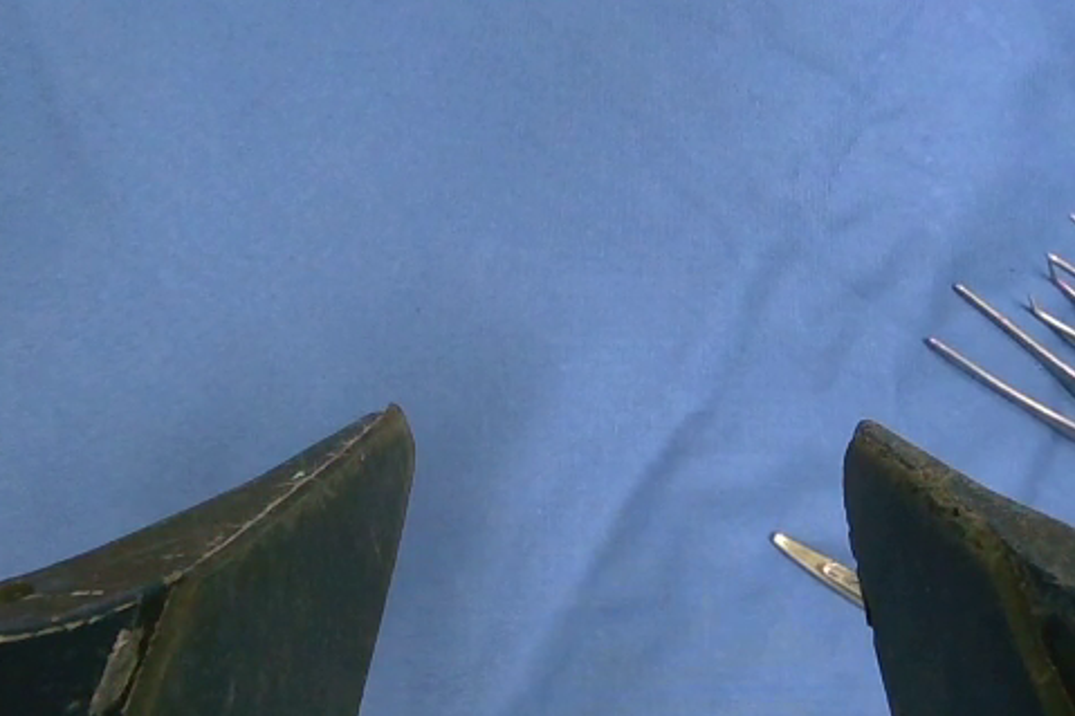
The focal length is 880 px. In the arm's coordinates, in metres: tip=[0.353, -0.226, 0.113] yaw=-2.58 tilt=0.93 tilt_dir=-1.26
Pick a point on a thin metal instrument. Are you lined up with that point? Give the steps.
Thin metal instrument: pixel (820, 566)
Spot straight below the gripper: (520, 409)
Offset right in the image ≈ 0.091 m
Offset up in the image ≈ -0.049 m
Image right, in the arm's axes = (cos(yaw), sin(yaw)) = (cos(-2.58), sin(-2.58)) = (-0.846, -0.533)
Image up, in the arm's axes = (-sin(yaw), cos(yaw)) = (0.533, -0.846)
Move = offset right × image right + offset up × image up = 0.091 × (-0.846, -0.533) + (-0.049) × (0.533, -0.846) = (-0.103, -0.007) m
Target = tip + move = (0.353, -0.226) + (-0.103, -0.007) = (0.250, -0.233) m
Distance to move = √((-0.103)² + (-0.007)²) = 0.103 m
Lined up (within 0.02 m)? 0.103 ≥ 0.02, so no
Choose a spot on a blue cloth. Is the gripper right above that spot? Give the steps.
Blue cloth: pixel (351, 99)
Spot straight below the gripper: (520, 409)
Offset right in the image ≈ -0.044 m
Offset up in the image ≈ 0.080 m
Image right, in the arm's axes = (cos(yaw), sin(yaw)) = (cos(-2.58), sin(-2.58)) = (-0.846, -0.533)
Image up, in the arm's axes = (-sin(yaw), cos(yaw)) = (0.533, -0.846)
Move = offset right × image right + offset up × image up = -0.044 × (-0.846, -0.533) + 0.080 × (0.533, -0.846) = (0.080, -0.044) m
Target = tip + move = (0.353, -0.226) + (0.080, -0.044) = (0.433, -0.270) m
Distance to move = √(0.080² + (-0.044)²) = 0.091 m
Lined up (within 0.02 m)? 0.091 ≥ 0.02, so no
